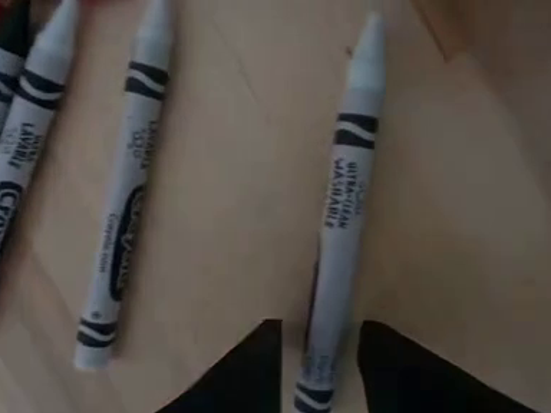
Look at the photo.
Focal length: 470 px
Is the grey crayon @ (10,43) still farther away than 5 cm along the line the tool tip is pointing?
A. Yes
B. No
B.
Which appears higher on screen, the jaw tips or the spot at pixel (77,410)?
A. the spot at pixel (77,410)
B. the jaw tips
B.
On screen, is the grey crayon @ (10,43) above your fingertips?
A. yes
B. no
A.
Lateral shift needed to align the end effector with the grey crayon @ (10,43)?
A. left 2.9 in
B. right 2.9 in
A.
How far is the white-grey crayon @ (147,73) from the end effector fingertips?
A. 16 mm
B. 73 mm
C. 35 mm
B.
